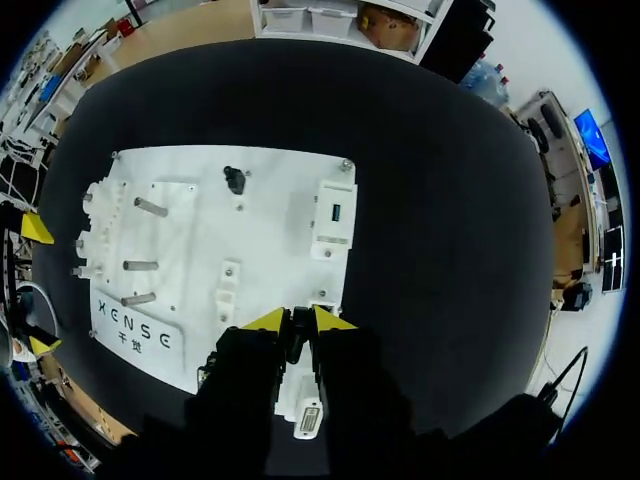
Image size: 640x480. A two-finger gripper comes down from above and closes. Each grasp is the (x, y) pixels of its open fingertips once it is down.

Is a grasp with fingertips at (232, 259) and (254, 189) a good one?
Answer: No

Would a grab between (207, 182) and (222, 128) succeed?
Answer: No

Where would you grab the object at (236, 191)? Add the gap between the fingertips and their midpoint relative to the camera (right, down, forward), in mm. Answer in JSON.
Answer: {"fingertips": [[223, 185], [257, 188]], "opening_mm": 29, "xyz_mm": [-54, -37, 158]}

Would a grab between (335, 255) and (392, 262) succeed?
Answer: No

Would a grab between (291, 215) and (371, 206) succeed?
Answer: Yes

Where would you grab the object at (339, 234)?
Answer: [[299, 213], [363, 223]]

